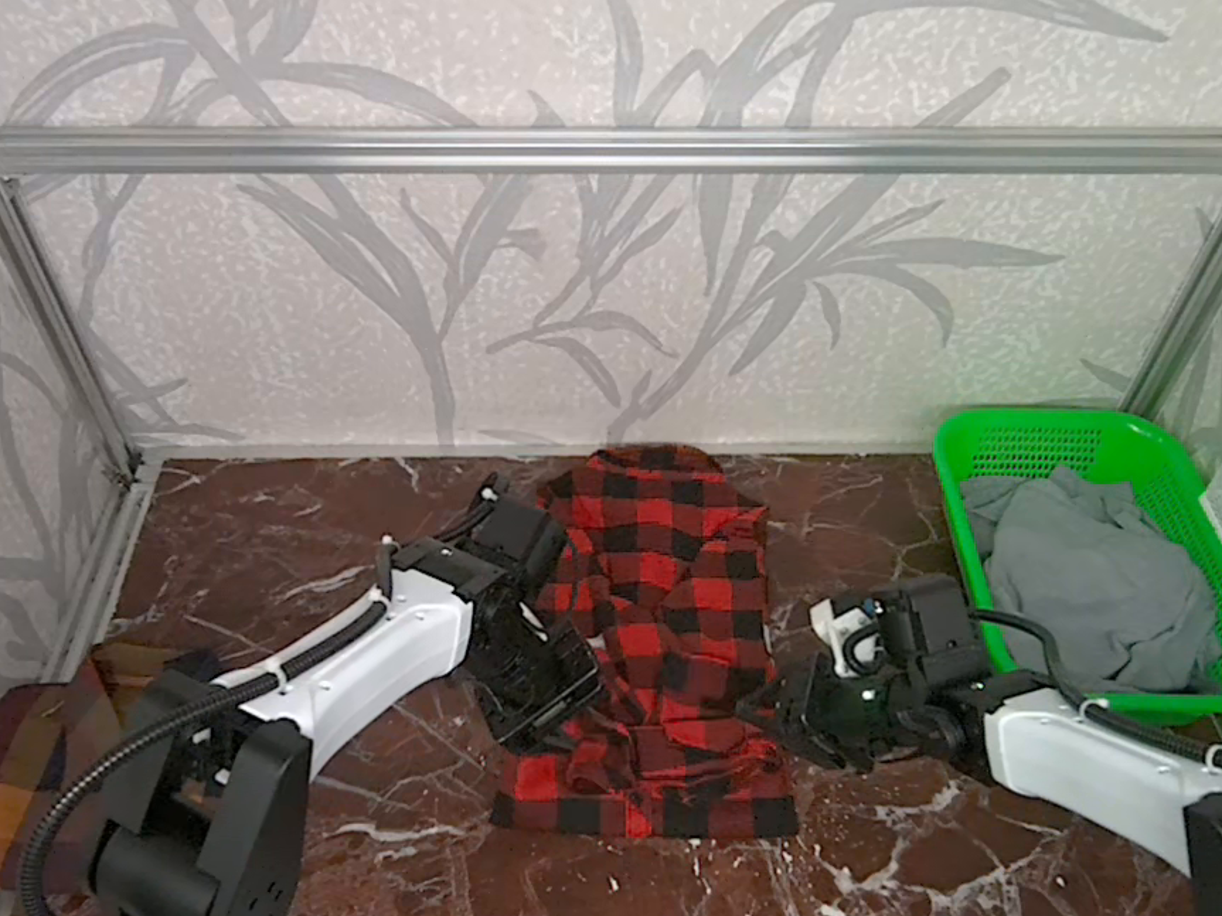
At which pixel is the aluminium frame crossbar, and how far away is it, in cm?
(14, 157), 96.0 cm
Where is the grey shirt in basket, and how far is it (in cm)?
(1089, 579), 106.4 cm
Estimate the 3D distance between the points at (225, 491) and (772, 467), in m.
0.644
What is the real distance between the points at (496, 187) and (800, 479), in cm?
49.0
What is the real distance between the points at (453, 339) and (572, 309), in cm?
14.0
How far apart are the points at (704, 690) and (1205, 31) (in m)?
0.732
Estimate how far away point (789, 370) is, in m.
1.211
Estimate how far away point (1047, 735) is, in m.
0.631
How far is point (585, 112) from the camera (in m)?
0.973
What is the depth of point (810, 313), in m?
1.156
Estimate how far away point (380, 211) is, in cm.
105.0
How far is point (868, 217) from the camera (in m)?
1.055
